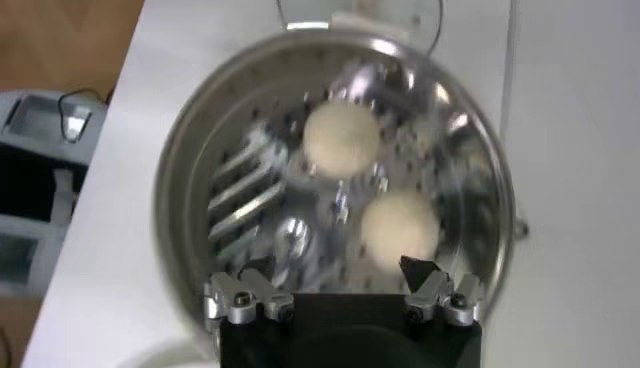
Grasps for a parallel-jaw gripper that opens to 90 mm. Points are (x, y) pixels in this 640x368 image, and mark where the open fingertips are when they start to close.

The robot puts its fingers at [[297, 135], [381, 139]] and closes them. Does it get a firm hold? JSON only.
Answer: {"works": true}

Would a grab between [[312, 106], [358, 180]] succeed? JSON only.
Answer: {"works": true}

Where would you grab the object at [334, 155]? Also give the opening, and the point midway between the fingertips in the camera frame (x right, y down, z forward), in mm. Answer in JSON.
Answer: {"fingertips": [[301, 117], [377, 164]], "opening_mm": 90, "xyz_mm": [16, -45, 330]}

